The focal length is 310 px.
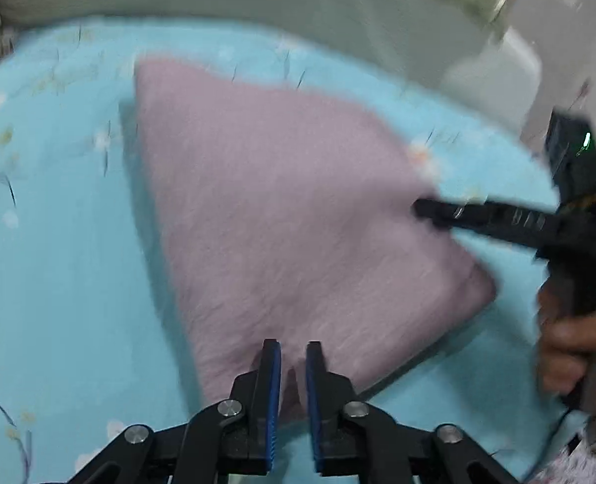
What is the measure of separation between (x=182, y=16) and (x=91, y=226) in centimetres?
42.6

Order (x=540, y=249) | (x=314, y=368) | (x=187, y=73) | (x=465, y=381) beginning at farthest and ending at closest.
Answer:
(x=187, y=73), (x=465, y=381), (x=540, y=249), (x=314, y=368)

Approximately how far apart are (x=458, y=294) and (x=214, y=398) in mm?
162

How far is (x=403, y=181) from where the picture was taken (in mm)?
223

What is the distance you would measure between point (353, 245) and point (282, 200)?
46mm

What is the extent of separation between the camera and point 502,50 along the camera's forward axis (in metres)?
0.562

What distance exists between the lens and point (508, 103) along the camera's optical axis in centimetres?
67.9

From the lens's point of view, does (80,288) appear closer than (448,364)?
Yes

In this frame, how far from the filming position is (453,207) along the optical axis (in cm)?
19.3

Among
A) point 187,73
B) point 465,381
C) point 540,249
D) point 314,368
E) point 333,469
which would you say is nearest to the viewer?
point 333,469

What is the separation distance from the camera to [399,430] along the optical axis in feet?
0.209

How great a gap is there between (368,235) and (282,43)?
0.414 meters

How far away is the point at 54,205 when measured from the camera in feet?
0.519

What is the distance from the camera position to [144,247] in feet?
0.542

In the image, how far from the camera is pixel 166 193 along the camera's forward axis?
0.499 ft

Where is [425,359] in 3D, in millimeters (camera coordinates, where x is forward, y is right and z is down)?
(183, 86, 77)

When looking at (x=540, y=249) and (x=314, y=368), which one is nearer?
(x=314, y=368)

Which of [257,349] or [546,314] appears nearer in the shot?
[257,349]

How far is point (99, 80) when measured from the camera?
253 mm

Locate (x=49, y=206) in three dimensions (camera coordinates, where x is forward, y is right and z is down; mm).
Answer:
(156, -165, -28)

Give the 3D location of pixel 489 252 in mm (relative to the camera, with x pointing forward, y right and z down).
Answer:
(283, 204, 7)

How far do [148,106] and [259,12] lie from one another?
0.362 m

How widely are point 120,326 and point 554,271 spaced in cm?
25.5
